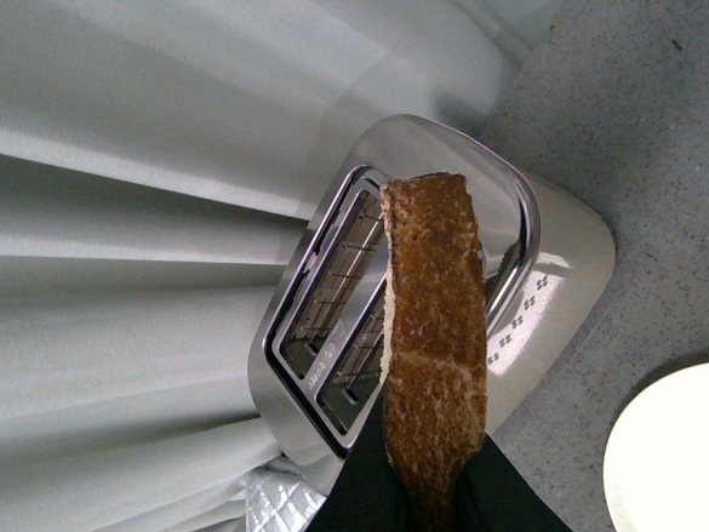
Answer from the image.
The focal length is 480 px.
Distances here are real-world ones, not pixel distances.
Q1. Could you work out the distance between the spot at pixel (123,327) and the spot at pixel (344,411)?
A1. ~181 millimetres

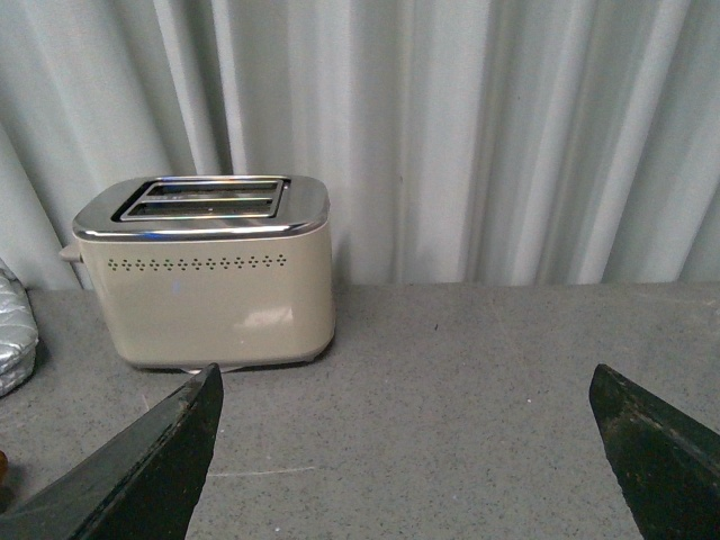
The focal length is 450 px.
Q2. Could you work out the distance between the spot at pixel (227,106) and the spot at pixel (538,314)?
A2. ~491 millimetres

